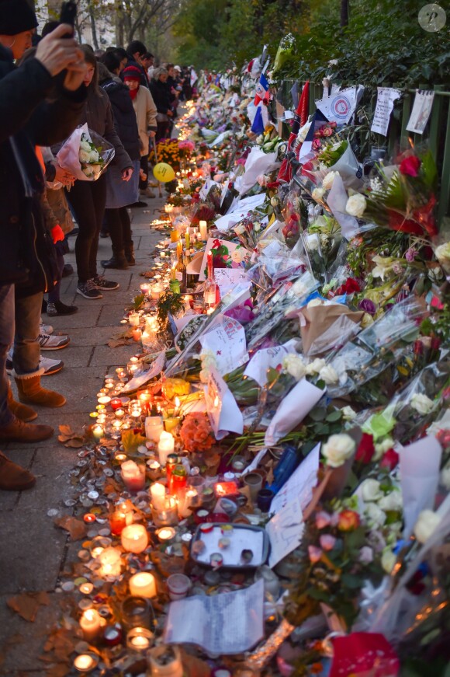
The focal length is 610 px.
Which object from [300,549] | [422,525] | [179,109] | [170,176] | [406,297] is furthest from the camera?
[179,109]

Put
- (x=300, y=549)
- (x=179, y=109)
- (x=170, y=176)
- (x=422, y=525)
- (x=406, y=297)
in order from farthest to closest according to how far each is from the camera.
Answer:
(x=179, y=109)
(x=170, y=176)
(x=406, y=297)
(x=300, y=549)
(x=422, y=525)

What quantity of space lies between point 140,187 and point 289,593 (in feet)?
27.2

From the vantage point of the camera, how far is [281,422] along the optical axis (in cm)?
285

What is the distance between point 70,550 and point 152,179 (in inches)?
366

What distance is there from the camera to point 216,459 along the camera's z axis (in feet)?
9.96

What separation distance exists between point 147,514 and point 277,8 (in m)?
12.6

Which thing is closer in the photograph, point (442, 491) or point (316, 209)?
point (442, 491)

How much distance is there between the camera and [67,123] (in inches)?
110

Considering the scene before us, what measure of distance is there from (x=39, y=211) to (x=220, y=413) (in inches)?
53.0

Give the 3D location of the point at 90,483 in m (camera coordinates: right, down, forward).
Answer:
(-0.68, 0.73, 3.08)

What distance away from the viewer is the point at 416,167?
2684 mm

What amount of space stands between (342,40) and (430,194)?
362 centimetres

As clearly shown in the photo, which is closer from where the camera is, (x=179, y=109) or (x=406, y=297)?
(x=406, y=297)

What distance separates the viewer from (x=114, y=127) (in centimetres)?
540

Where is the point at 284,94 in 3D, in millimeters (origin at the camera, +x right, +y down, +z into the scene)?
(668, -2743, 6844)

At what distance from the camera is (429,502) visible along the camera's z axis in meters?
1.85

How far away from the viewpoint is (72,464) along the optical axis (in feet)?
10.6

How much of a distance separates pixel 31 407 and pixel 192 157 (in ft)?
24.7

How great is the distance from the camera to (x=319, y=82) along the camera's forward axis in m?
5.26

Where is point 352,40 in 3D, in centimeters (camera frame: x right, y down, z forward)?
(112, -261, 533)

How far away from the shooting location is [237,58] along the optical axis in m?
12.6

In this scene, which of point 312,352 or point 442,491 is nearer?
point 442,491
